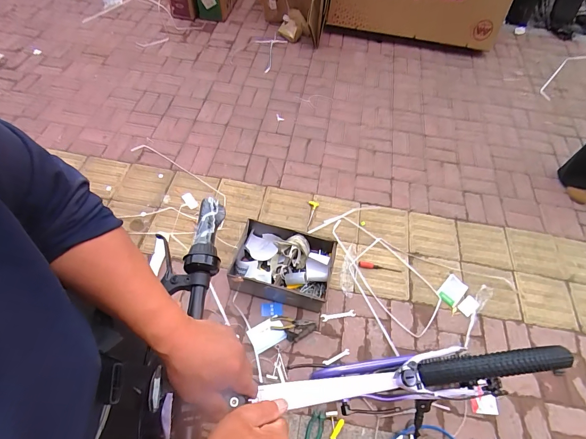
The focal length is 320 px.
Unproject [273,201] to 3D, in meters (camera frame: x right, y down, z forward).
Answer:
(-0.099, -0.095, 1.671)

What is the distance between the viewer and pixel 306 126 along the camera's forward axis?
204.6 cm

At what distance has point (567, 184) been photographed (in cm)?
183.7

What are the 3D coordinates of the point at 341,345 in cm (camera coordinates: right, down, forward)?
(19.8, 50.9, 130.8)

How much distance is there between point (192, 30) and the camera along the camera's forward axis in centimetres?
245.8

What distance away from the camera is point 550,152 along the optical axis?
2.010 metres

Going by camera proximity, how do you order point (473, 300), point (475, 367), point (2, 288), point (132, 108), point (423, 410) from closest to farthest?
1. point (2, 288)
2. point (475, 367)
3. point (423, 410)
4. point (473, 300)
5. point (132, 108)

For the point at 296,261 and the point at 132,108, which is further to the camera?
the point at 132,108

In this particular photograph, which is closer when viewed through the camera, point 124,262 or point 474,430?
point 124,262

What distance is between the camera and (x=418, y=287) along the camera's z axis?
146.3cm

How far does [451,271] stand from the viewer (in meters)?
1.520

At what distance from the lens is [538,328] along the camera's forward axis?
55.75 inches

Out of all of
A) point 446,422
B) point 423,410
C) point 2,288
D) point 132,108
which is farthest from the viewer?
point 132,108

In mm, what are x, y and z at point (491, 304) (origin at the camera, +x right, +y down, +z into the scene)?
(889, 380, 1448)

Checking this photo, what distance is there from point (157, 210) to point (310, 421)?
1.146 m

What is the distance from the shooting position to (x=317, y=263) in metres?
1.372

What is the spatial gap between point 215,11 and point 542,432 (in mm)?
3040

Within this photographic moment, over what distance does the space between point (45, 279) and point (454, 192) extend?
6.152 ft

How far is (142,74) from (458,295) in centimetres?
241.0

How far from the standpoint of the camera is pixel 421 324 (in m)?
1.377

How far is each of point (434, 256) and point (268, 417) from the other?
138.4 centimetres

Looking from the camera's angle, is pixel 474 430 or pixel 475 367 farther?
pixel 474 430

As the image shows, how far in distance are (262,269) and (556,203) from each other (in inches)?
64.60
